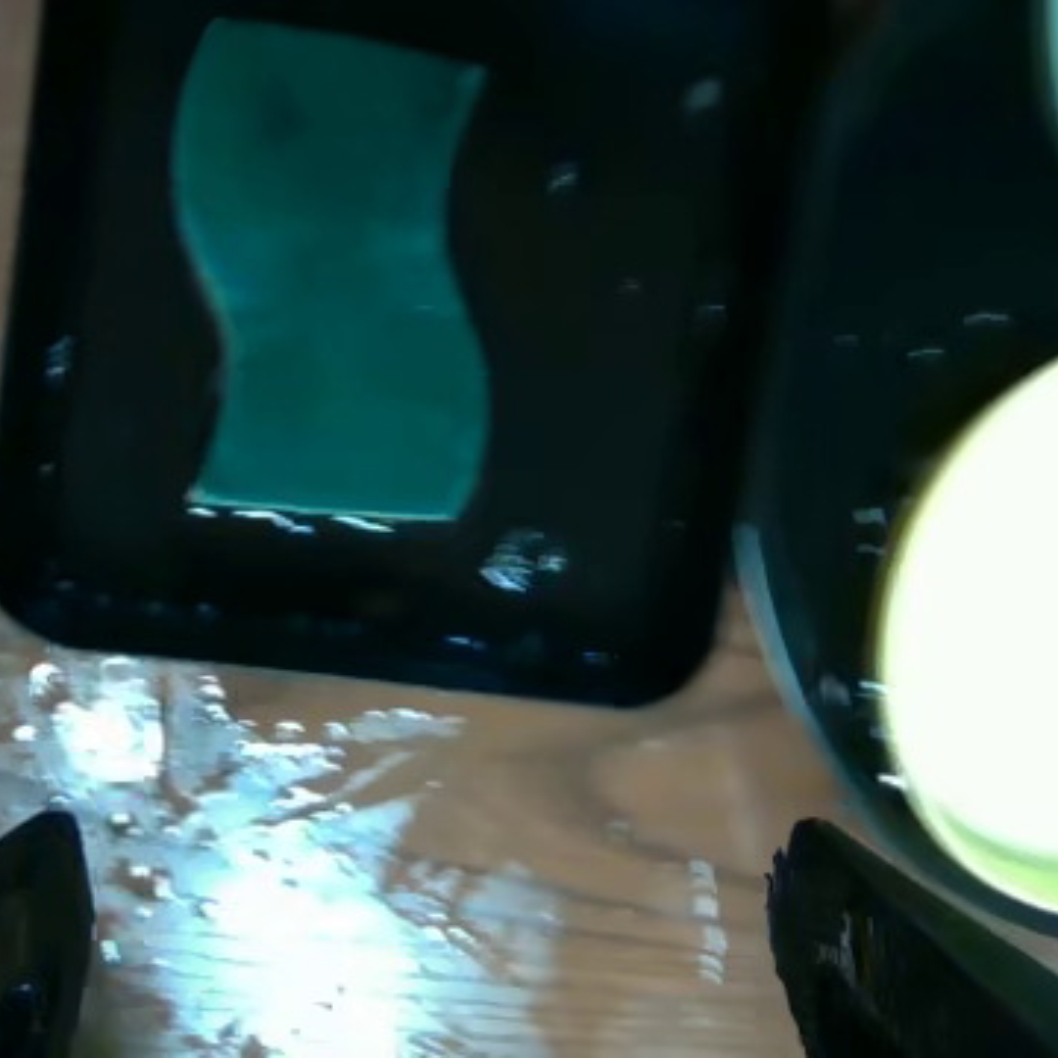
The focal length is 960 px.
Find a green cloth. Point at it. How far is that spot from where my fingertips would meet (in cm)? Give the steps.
Where the fingertips would meet: at (422, 869), depth: about 9.5 cm
Green cloth: at (333, 280), depth: about 25.0 cm
Ahead = object depth - fingertip depth = 25.0 - 9.5 = 15.5 cm
Right of the fingertips: about -2.5 cm
Down from the fingertips: about -9.9 cm
Distance = sqrt(ahead^2 + right^2 + down^2) = sqrt(15.5^2 + (-2.5)^2 + (-9.9)^2) = 18.6 cm
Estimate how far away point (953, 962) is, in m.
0.066
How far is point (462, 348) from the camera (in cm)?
25.4
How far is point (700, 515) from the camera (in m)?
0.279
